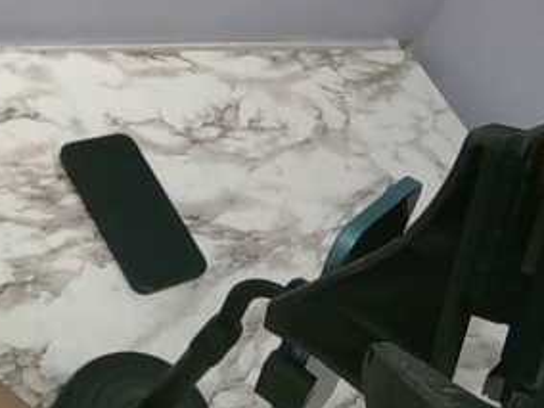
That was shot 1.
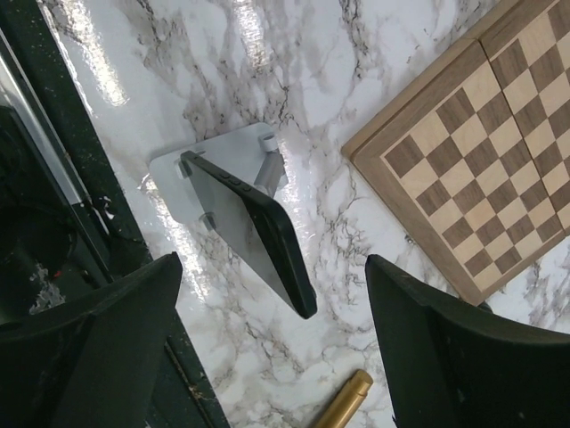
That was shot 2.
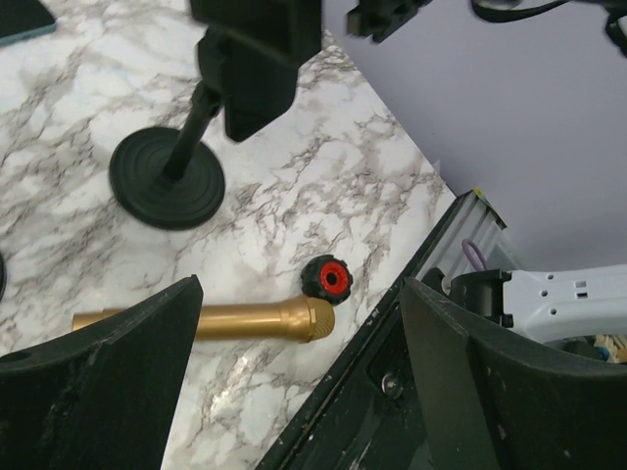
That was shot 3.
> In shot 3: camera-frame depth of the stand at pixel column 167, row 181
37.6 cm
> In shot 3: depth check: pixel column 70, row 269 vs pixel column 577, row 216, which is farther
pixel column 577, row 216
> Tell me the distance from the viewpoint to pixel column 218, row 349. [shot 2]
41.2 cm
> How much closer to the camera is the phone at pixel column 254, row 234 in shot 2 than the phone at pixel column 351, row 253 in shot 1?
10.9 cm
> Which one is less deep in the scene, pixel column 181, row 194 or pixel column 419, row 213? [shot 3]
pixel column 181, row 194
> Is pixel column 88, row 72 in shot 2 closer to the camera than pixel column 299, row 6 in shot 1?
yes
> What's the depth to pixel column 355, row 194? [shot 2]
35.8 cm
